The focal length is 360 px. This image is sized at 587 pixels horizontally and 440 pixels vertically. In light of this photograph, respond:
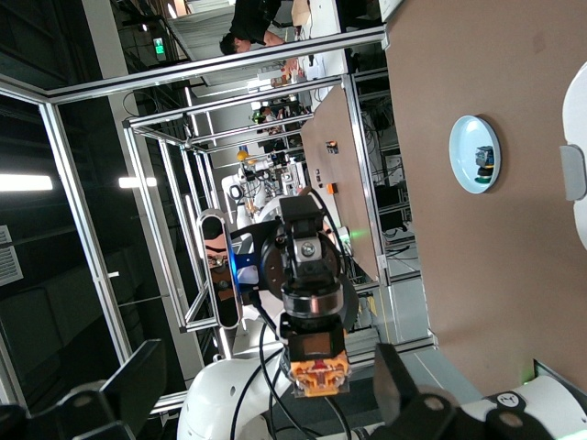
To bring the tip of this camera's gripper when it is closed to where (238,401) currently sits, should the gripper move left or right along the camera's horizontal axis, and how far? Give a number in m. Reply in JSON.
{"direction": "left", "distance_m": 0.075}

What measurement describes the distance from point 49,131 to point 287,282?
1.286 metres

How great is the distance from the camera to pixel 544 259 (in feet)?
2.275

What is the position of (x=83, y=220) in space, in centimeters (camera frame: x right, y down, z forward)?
(-73.0, -0.3, 121.0)

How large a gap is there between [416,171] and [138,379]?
1.200 m

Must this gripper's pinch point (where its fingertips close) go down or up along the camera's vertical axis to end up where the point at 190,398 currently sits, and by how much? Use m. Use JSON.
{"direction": "down", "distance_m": 0.227}

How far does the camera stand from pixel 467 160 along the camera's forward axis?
875 mm

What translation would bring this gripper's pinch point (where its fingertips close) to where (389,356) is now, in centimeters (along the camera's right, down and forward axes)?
(4.6, -0.9, -3.2)

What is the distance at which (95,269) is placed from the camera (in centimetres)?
124.2

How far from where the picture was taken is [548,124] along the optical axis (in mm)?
614

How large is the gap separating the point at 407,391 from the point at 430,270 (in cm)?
124.8

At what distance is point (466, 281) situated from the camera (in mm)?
1027

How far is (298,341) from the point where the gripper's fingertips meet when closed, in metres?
0.047

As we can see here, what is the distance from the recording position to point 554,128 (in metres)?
0.603

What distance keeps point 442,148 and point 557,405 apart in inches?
25.63

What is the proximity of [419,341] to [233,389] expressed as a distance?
3.496ft

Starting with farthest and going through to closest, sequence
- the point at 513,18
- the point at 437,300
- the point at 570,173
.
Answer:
the point at 437,300 > the point at 513,18 > the point at 570,173

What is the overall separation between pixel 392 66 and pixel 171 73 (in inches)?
29.68

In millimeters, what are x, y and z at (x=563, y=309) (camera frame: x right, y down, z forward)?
(512, 168, 672)

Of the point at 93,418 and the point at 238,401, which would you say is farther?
the point at 238,401

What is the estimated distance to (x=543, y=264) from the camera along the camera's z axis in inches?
27.51

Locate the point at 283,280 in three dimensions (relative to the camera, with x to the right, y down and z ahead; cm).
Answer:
(-1.2, 5.8, 35.3)

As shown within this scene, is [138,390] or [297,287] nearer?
[138,390]

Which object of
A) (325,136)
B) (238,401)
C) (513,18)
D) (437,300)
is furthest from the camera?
(325,136)

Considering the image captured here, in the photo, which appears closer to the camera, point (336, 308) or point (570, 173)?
point (336, 308)

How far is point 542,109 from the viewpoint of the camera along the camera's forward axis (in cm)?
62.0

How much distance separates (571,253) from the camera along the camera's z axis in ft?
2.048
